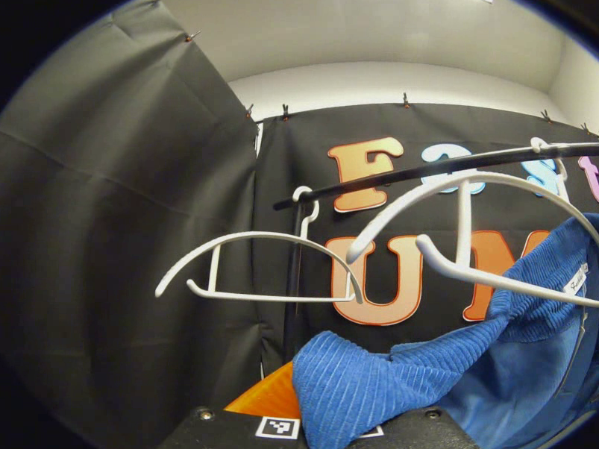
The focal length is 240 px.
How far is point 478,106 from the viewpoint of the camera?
70.6cm

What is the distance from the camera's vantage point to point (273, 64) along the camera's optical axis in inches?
73.75

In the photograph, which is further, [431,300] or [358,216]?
[358,216]

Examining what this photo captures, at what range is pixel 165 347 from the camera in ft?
1.36

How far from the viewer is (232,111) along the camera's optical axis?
0.83m

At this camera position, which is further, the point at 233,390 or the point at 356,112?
the point at 356,112

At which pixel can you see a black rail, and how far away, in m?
(478, 160), 0.197 m

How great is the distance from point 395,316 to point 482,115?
0.97 m

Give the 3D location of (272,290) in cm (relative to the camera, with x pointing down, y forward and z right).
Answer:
(25.0, 77.2, -9.3)

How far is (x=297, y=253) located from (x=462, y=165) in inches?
10.32

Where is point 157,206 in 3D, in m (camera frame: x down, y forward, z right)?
(-0.052, 0.491, -0.337)

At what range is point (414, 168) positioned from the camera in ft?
0.82

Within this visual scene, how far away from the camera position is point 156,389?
33.2 centimetres

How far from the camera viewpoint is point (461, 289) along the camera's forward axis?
0.55 m

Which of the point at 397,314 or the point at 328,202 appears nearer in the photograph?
the point at 397,314

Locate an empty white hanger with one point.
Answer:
(258, 266)

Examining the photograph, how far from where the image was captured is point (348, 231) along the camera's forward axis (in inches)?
27.82

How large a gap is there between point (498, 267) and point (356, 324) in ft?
1.56

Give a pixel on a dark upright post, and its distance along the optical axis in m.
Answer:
[295, 265], 0.347 m

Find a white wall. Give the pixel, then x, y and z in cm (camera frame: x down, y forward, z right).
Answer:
[396,80], at (-140.5, 154.3, 76.8)

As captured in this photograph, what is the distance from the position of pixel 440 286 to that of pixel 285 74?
8.095ft
